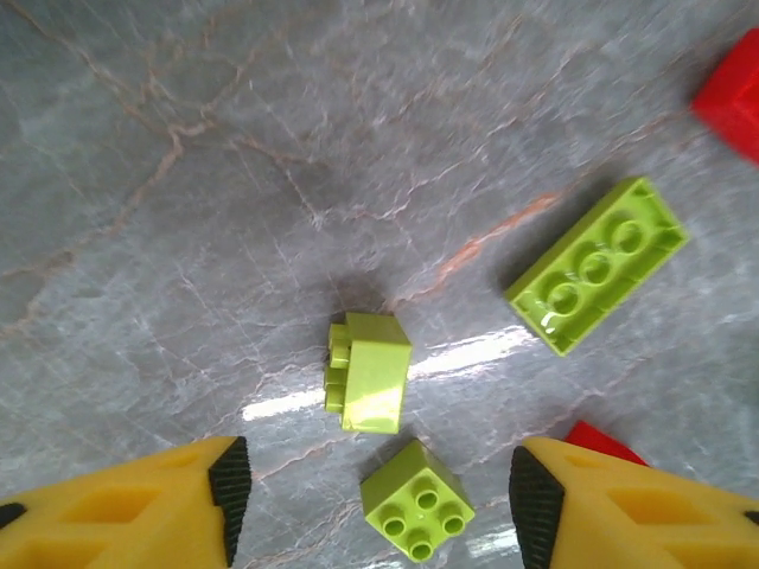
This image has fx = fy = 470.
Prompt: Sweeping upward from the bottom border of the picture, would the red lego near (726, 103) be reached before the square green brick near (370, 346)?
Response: no

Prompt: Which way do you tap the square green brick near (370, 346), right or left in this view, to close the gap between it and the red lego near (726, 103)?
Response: right

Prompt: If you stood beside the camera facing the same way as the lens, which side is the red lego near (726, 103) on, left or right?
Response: right

